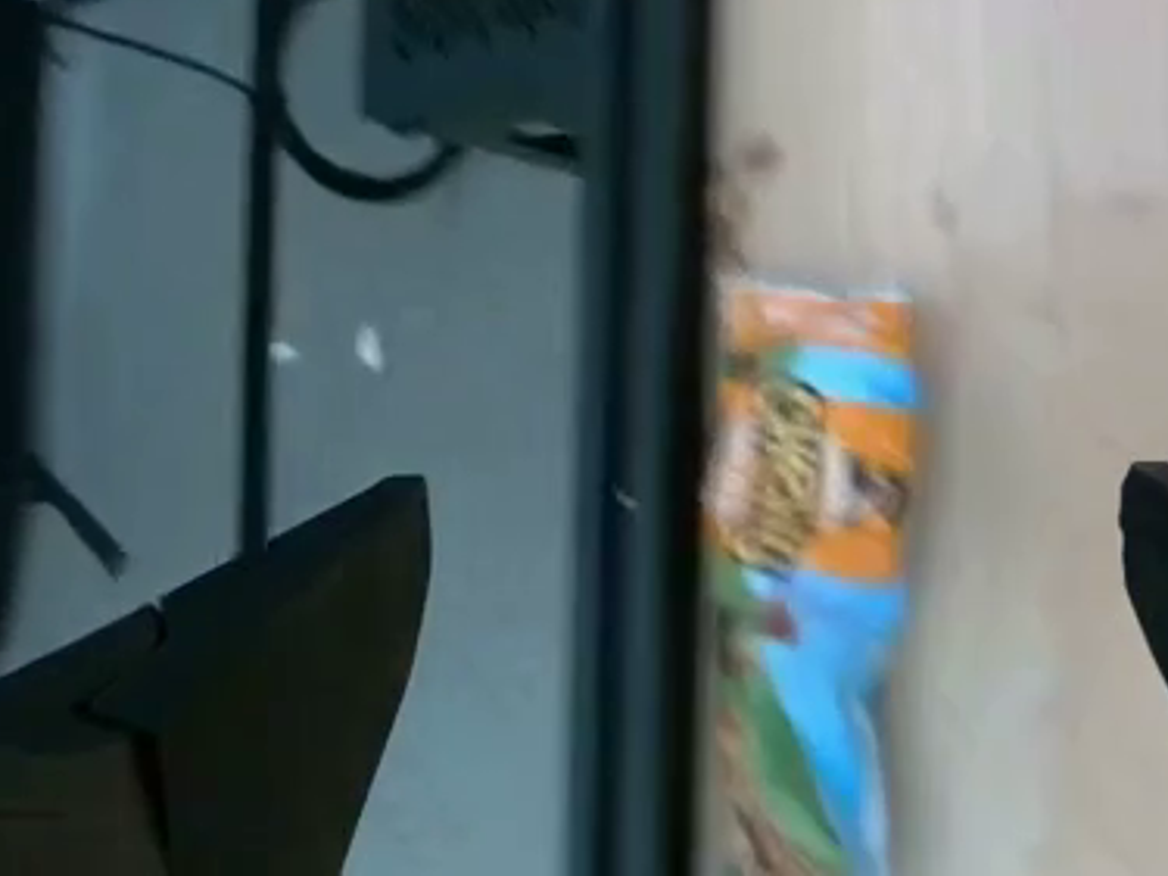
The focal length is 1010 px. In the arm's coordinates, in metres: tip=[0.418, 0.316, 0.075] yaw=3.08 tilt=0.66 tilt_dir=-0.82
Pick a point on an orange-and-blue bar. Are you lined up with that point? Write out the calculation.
Orange-and-blue bar: at (808, 503)
Going straight down, the gripper lands at: (925, 473)
Gap right in the image ≈ -0.018 m
Gap up in the image ≈ -0.005 m
Image right, in the arm's axes = (cos(yaw), sin(yaw)) = (cos(3.08), sin(3.08)) = (-0.998, 0.062)
Image up, in the arm's axes = (-sin(yaw), cos(yaw)) = (-0.062, -0.998)
Move = gap right · image right + gap up · image up = -0.018 · (-0.998, 0.062) + (-0.005) · (-0.062, -0.998) = (0.018, 0.004) m
Target = tip + move = (0.418, 0.316) + (0.018, 0.004) = (0.436, 0.320) m
Distance to move = √(0.018² + 0.004²) = 0.018 m
Lined up (within 0.02 m)? 0.018 < 0.02, so yes
